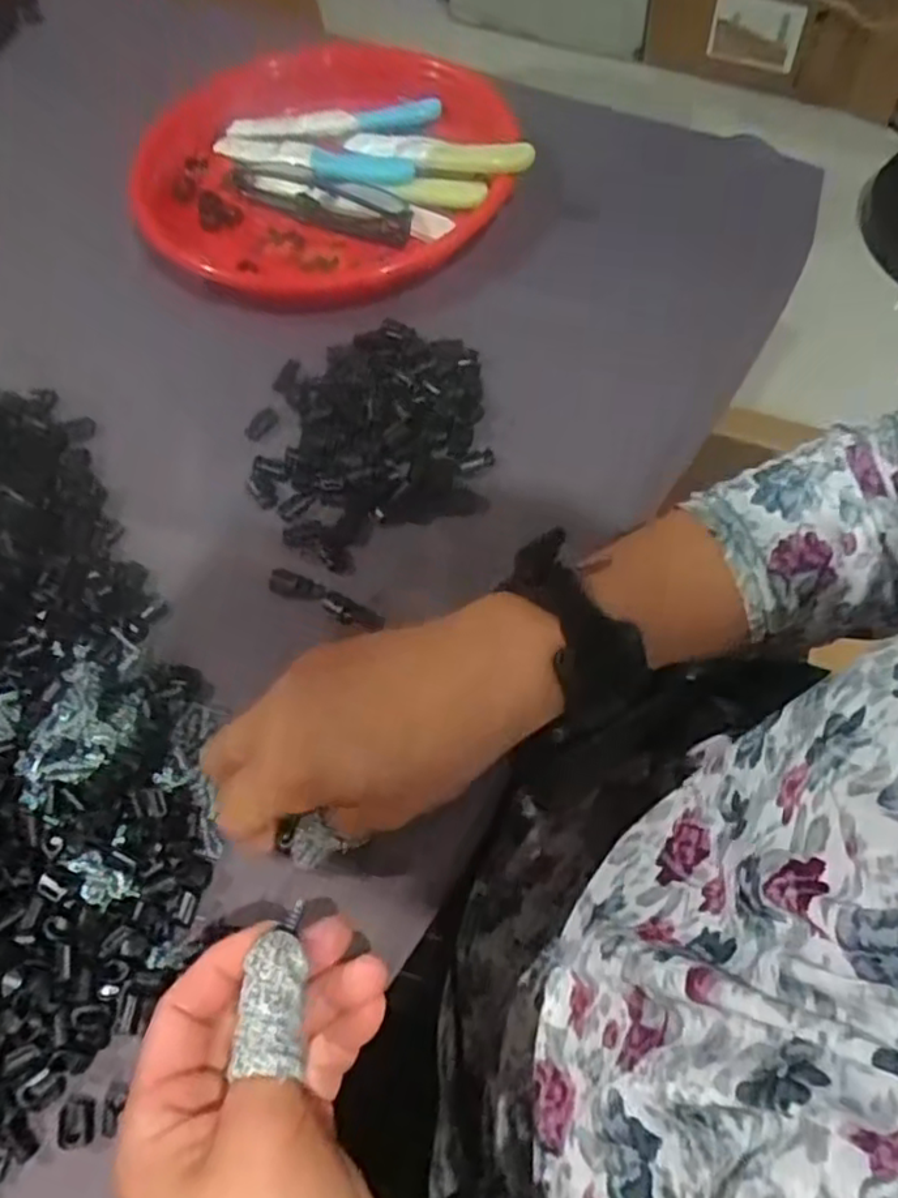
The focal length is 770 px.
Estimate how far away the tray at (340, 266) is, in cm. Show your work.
Endpoints: (132, 215), (520, 136)
Actual span ≈ 28.5 cm
Span in the image = sqrt((520 - 132)^2 + (215 - 136)^2) = 396 px
Distance = focal length * actual span / span in the image = 770 * 28.5 / 396 = 55.4 cm
